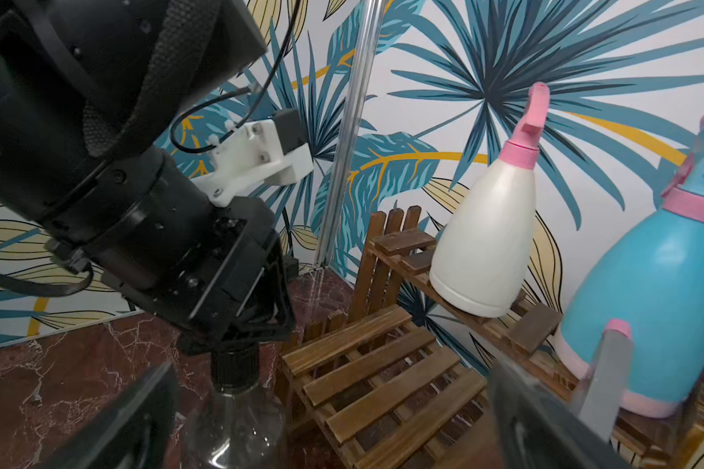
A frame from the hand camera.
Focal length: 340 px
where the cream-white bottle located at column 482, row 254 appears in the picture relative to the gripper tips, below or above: above
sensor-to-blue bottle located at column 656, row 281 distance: 235 mm
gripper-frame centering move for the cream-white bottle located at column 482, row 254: right 133 mm; down 97 mm
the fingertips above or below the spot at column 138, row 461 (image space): above
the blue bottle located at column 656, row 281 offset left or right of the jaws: right 224 mm
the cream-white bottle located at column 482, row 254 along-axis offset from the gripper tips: 187 mm
